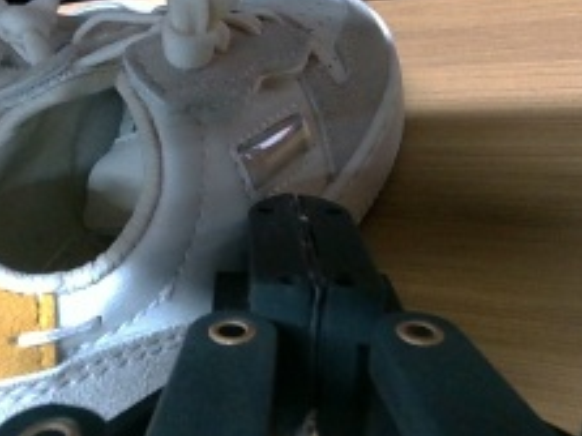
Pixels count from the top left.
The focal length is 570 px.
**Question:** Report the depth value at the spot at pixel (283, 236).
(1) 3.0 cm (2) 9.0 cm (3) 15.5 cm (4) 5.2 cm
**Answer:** (2) 9.0 cm

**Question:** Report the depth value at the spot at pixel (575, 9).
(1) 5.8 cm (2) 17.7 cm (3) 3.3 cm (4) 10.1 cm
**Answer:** (2) 17.7 cm

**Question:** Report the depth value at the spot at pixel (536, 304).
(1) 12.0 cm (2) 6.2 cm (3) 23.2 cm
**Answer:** (1) 12.0 cm

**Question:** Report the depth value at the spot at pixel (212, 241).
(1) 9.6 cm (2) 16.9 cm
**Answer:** (1) 9.6 cm

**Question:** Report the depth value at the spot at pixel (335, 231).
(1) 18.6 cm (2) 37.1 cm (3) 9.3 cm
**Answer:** (3) 9.3 cm

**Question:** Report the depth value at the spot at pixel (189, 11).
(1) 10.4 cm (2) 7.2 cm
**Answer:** (1) 10.4 cm

